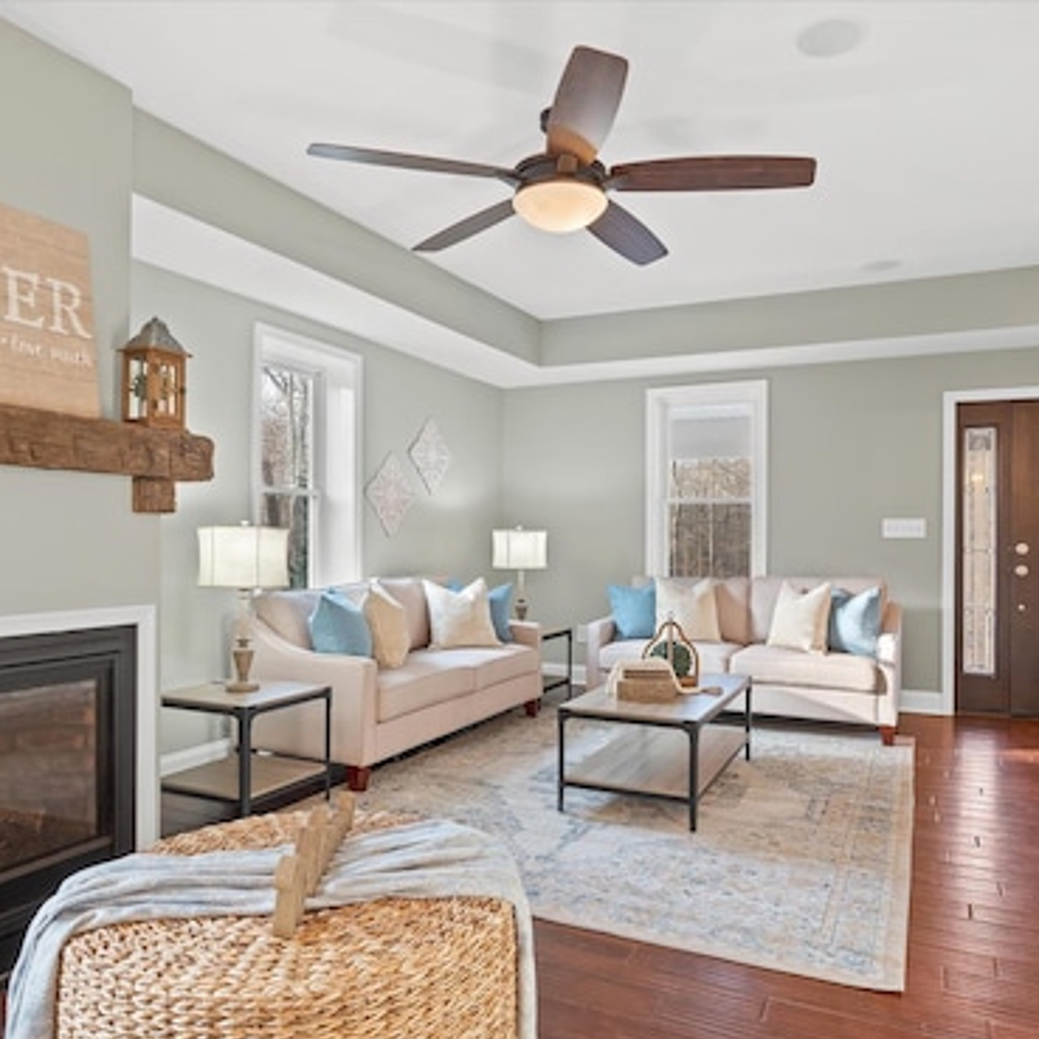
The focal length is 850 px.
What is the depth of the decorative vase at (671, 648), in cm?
415.2
